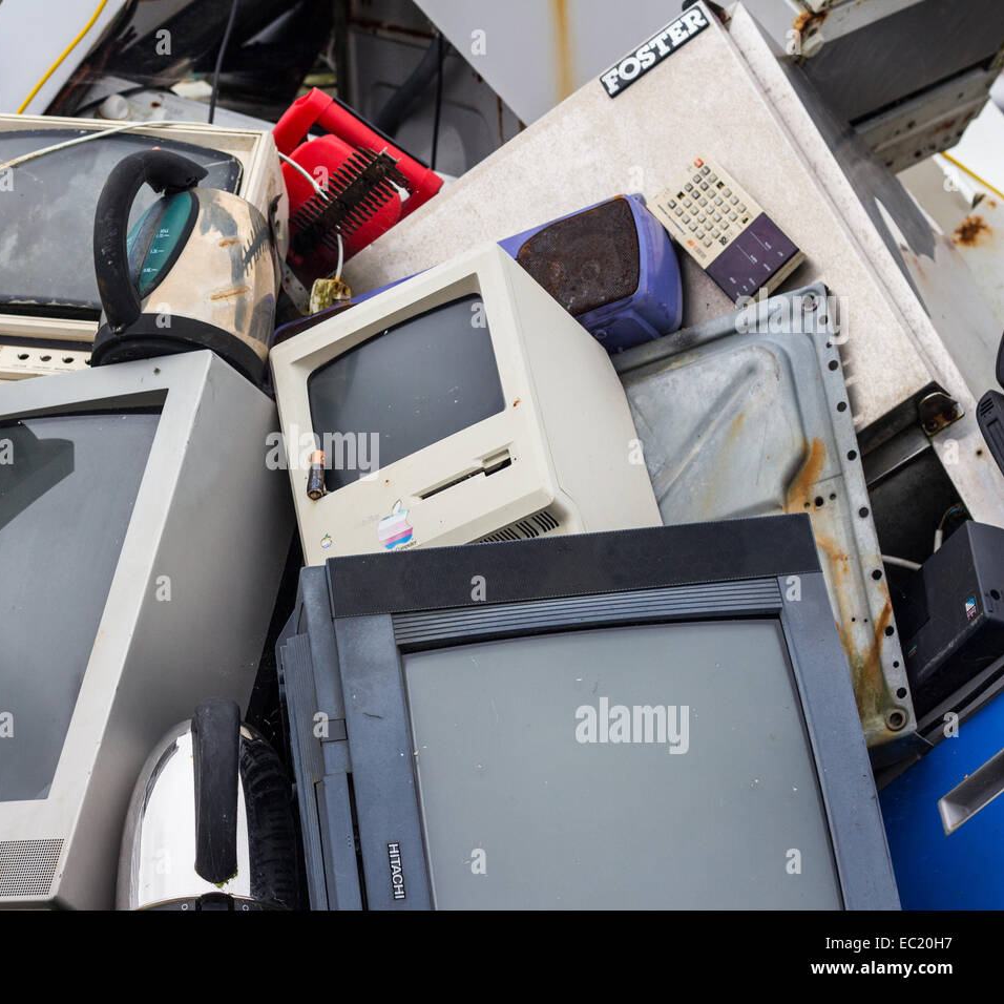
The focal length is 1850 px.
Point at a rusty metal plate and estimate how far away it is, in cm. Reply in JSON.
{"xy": [773, 460], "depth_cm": 187.4}
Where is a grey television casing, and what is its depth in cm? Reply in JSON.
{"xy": [544, 601], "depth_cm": 156.8}
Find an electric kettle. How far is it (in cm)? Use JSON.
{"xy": [184, 268], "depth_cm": 189.9}
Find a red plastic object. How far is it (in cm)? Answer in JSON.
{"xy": [339, 153], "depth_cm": 233.7}
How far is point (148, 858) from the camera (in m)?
1.616
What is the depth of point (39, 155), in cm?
210.1
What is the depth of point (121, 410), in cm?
184.7
